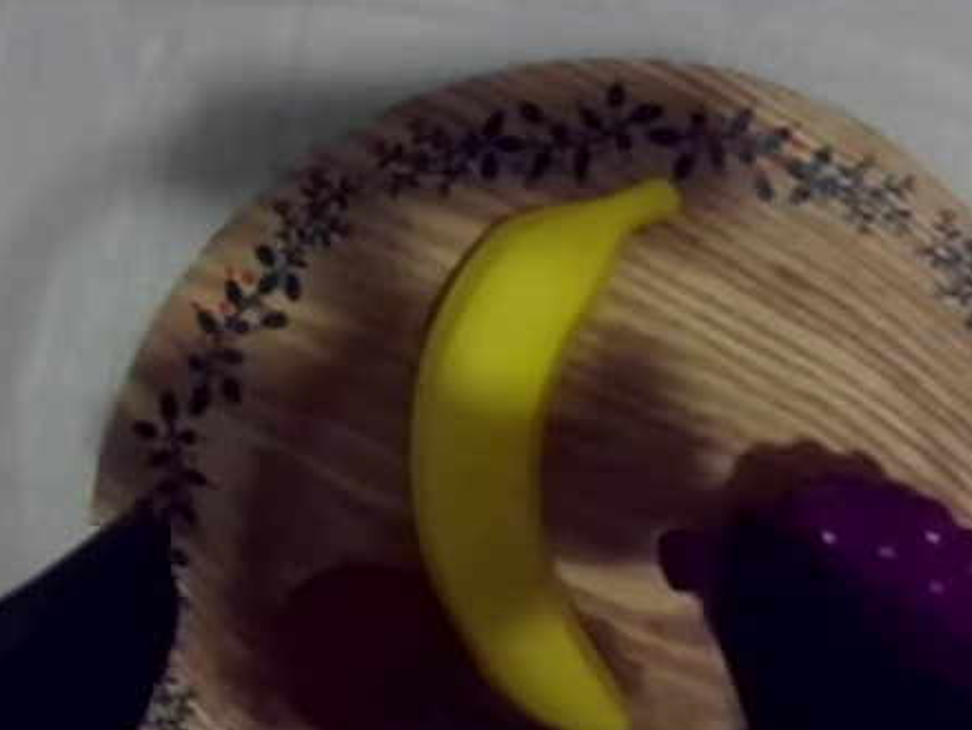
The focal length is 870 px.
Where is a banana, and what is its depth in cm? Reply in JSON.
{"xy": [498, 447], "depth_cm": 20.2}
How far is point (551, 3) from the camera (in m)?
0.231
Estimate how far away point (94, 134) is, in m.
0.241
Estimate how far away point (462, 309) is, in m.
0.203
